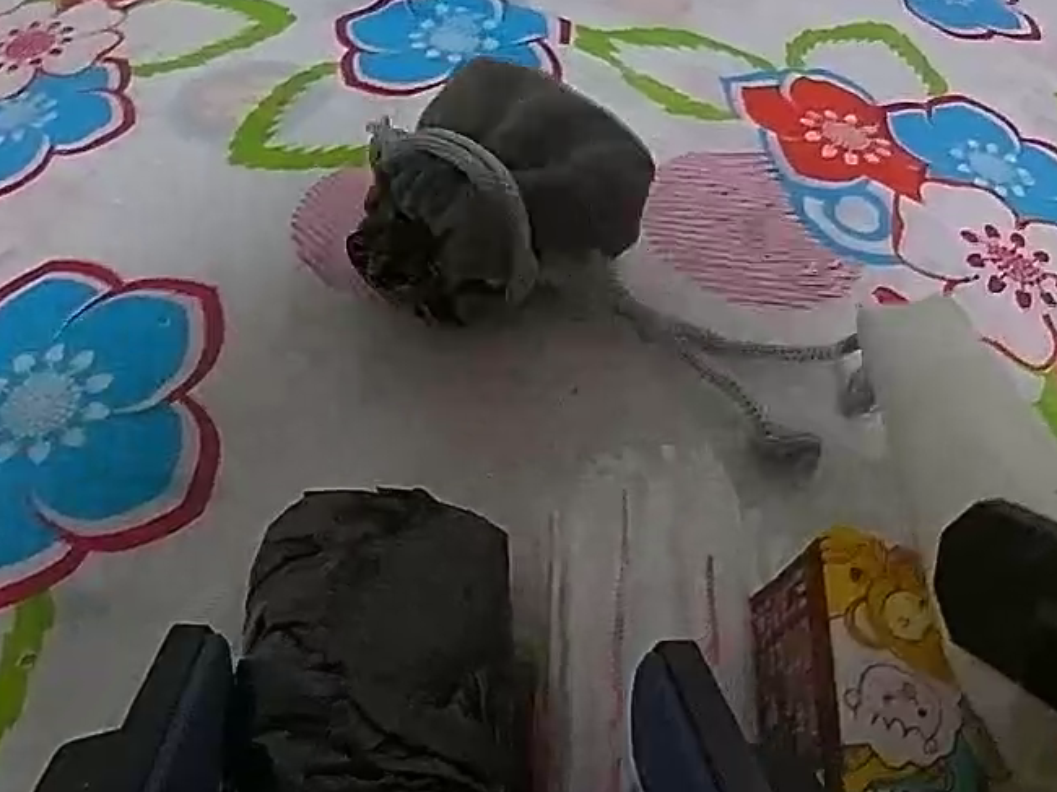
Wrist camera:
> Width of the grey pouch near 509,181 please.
approx. 66 mm
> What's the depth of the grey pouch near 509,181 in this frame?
approx. 194 mm
